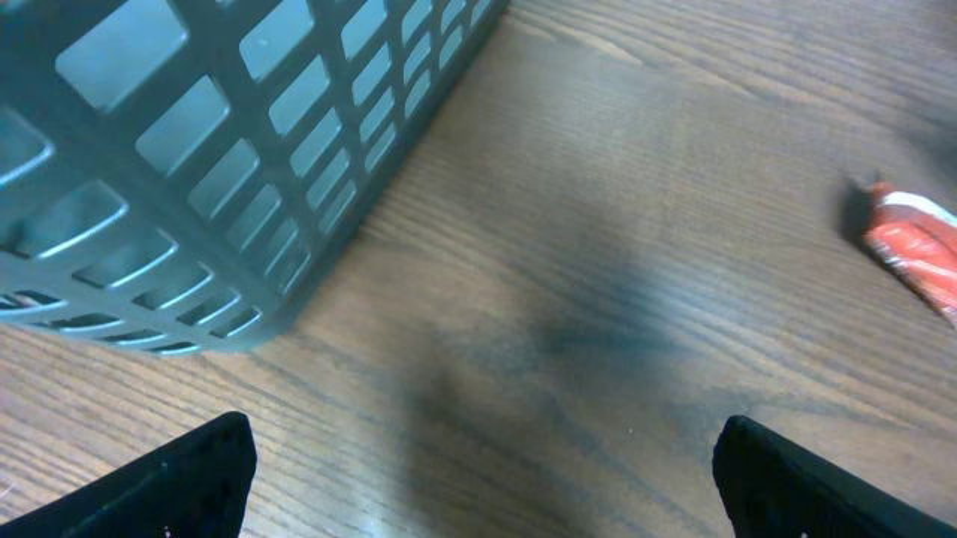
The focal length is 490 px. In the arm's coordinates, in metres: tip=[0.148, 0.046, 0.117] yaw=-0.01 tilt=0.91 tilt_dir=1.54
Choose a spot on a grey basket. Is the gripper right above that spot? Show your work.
Grey basket: pixel (271, 144)
Going straight down, the gripper lands at: (472, 477)
Gap right in the image ≈ -0.060 m
Gap up in the image ≈ 0.083 m
Image right, in the arm's axes = (cos(yaw), sin(yaw)) = (cos(-0.01), sin(-0.01)) = (1.000, -0.010)
Image up, in the arm's axes = (-sin(yaw), cos(yaw)) = (0.010, 1.000)
Move = gap right * image right + gap up * image up = -0.060 * (1.000, -0.010) + 0.083 * (0.010, 1.000) = (-0.059, 0.084) m
New position = tip + move = (0.148, 0.046) + (-0.059, 0.084) = (0.089, 0.130) m
Length of the move = sqrt((-0.059)^2 + 0.084^2) = 0.103 m
Lined up (within 0.02 m)? 0.103 >= 0.02, so no
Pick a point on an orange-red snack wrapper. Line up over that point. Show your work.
Orange-red snack wrapper: pixel (912, 233)
Going straight down, the gripper lands at: (472, 477)
Gap right in the image ≈ 0.218 m
Gap up in the image ≈ 0.110 m
Image right, in the arm's axes = (cos(yaw), sin(yaw)) = (cos(-0.01), sin(-0.01)) = (1.000, -0.010)
Image up, in the arm's axes = (-sin(yaw), cos(yaw)) = (0.010, 1.000)
Move = gap right * image right + gap up * image up = 0.218 * (1.000, -0.010) + 0.110 * (0.010, 1.000) = (0.219, 0.108) m
New position = tip + move = (0.148, 0.046) + (0.219, 0.108) = (0.367, 0.154) m
Length of the move = sqrt(0.219^2 + 0.108^2) = 0.244 m
Already lined up (within 0.02 m)? 0.244 >= 0.02, so no
